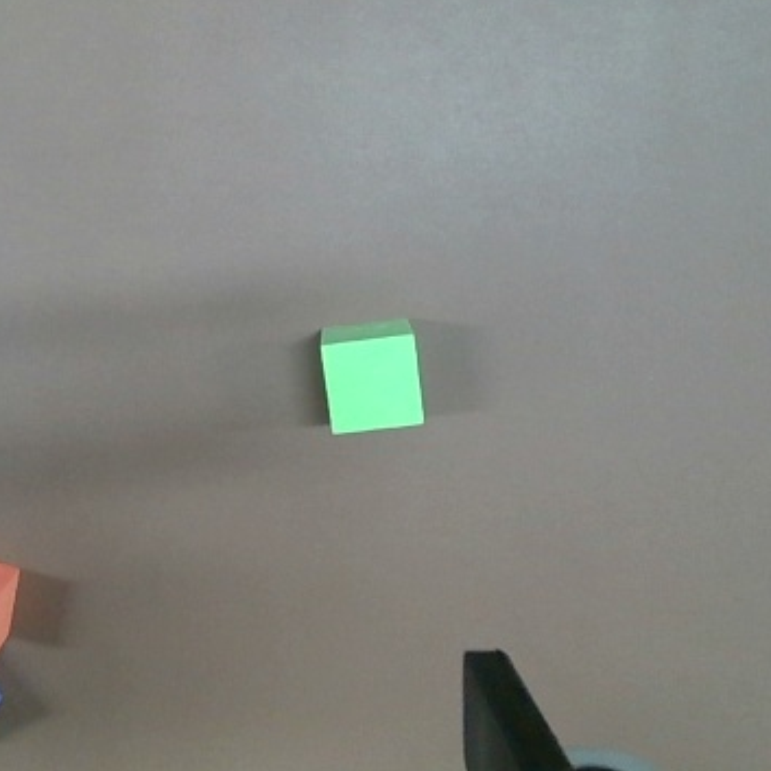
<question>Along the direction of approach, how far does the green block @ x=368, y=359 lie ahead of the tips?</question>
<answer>About 38.6 centimetres along the axis.</answer>
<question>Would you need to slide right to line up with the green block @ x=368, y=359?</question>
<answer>Yes.</answer>
